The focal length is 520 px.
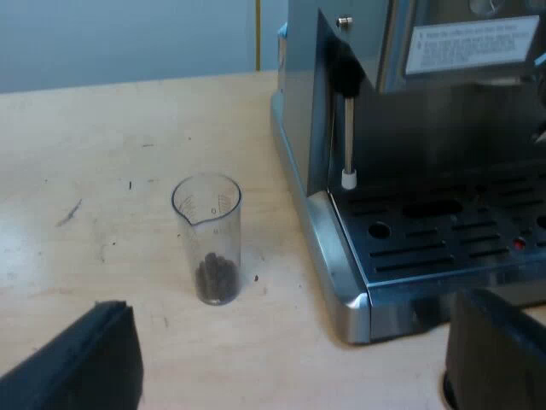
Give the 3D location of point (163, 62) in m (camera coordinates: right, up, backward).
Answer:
(-0.244, 0.325, -1.091)

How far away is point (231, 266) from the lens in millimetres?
423

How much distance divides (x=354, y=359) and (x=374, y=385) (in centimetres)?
2.5

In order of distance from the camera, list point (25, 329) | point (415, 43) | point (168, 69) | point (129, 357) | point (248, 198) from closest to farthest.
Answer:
point (129, 357) → point (415, 43) → point (25, 329) → point (248, 198) → point (168, 69)

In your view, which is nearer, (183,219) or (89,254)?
(183,219)

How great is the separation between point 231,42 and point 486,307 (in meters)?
1.076

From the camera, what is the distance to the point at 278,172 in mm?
574

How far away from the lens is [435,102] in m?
0.431

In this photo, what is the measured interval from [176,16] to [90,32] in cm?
16.8

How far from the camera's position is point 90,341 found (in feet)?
0.310

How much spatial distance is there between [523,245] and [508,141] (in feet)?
0.349

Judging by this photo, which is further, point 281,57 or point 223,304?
point 281,57

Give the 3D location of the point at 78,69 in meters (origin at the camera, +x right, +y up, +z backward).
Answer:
(-0.408, 0.300, -1.056)

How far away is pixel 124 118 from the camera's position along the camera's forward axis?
2.096 feet

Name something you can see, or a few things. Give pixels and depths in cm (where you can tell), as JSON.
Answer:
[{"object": "drip tray", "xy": [444, 243], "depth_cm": 43.0}, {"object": "steam wand", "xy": [348, 137], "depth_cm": 41.0}, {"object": "espresso machine", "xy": [341, 111], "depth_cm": 41.0}, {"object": "clear measuring glass", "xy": [206, 239]}]

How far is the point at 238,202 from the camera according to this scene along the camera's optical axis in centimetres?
37.9

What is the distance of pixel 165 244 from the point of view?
49.9 centimetres

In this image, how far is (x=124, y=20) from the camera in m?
1.012
